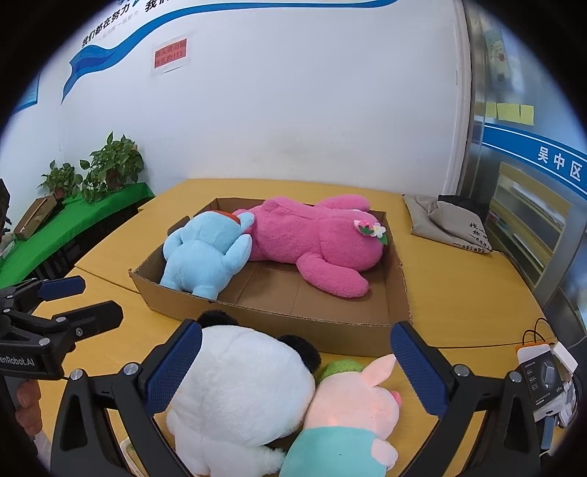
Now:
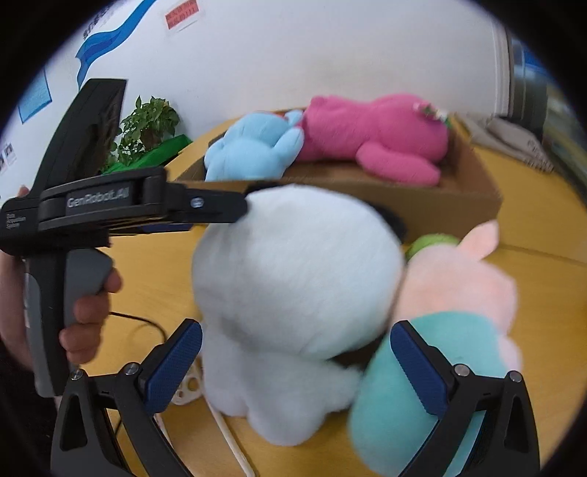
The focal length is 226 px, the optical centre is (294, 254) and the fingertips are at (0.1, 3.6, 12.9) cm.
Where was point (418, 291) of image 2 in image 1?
[321, 410]
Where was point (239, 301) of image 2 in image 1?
[204, 416]
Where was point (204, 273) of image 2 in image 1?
[179, 391]
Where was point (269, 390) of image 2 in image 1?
[226, 461]
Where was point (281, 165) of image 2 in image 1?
[230, 274]
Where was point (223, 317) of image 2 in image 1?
[193, 418]
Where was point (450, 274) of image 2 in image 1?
[345, 401]
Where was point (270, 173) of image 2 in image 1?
[220, 281]
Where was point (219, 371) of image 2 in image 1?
[190, 446]
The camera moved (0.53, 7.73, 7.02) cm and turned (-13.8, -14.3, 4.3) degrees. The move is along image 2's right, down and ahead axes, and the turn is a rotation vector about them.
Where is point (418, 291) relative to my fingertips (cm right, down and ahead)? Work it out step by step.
Same point in image 1: (321, 410)
Lens distortion: too large to triangulate
Depth ≈ 11.9 cm
Right of the camera ≈ 7.3 cm
Down from the camera ≈ 2.2 cm
From the fingertips = (right, down, depth) − fingertips = (7.3, 2.2, 11.9) − (0.1, 3.6, 12.9) = (7.2, -1.4, -1.0) cm
Between the fingers? no
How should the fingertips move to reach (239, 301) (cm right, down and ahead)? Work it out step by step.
Same point in image 1: (204, 416)
Lens distortion: too large to triangulate
Depth ≈ 13.1 cm
Right of the camera = (x − centre x) × depth ÷ focal length = (239 − 294) × 13.1 ÷ 226 = -3.2 cm
Down from the camera = (y − centre y) × depth ÷ focal length = (301 − 254) × 13.1 ÷ 226 = 2.7 cm
From the fingertips = (right, down, depth) − fingertips = (-3.2, 2.7, 13.1) − (0.1, 3.6, 12.9) = (-3.3, -0.9, 0.2) cm
Between the fingers? maybe
